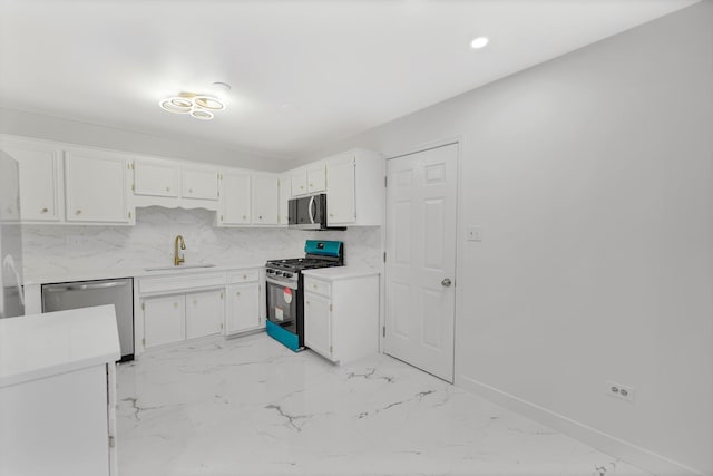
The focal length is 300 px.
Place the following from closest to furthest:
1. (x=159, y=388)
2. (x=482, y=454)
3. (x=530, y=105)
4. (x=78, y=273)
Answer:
1. (x=482, y=454)
2. (x=530, y=105)
3. (x=159, y=388)
4. (x=78, y=273)

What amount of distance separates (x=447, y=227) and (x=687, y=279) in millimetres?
1472

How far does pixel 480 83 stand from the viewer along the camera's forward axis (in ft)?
7.75

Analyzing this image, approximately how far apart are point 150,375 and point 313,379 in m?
1.53

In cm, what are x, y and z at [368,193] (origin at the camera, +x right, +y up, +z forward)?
(12, 47, 318)

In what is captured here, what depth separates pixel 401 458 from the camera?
5.83 feet

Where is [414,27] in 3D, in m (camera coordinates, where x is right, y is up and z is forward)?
(0.34, 1.23, 1.75)

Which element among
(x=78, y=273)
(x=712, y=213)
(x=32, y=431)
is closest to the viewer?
(x=32, y=431)

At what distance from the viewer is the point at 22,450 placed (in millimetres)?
981

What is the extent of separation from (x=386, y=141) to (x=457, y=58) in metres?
1.27

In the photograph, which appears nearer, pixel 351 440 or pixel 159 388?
pixel 351 440

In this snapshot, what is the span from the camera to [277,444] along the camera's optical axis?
1.89 m

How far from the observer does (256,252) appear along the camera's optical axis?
4.58 metres

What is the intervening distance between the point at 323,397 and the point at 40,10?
9.88ft

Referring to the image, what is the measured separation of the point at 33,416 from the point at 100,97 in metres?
2.75

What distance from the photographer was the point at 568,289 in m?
1.97

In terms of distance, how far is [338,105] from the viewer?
2.83 meters

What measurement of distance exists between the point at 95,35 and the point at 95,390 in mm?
2028

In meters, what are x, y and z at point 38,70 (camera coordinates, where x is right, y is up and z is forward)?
(-2.34, 1.23, 2.21)

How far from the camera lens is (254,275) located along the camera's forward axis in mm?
3959

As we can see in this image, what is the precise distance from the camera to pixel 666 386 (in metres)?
1.63

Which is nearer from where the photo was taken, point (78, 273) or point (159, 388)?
point (159, 388)
